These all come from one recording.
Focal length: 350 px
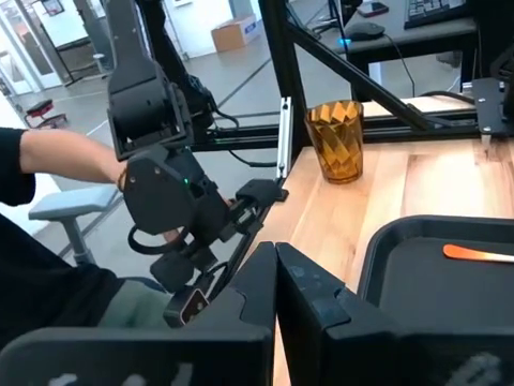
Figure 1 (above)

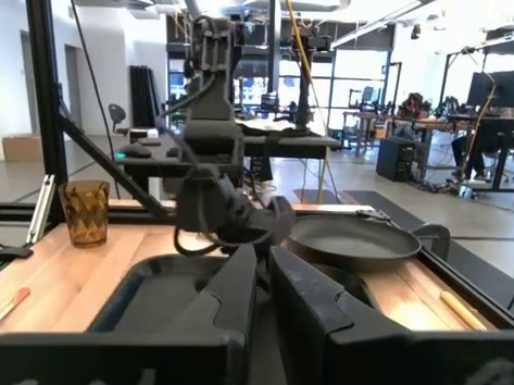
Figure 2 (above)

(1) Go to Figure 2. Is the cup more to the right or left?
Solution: left
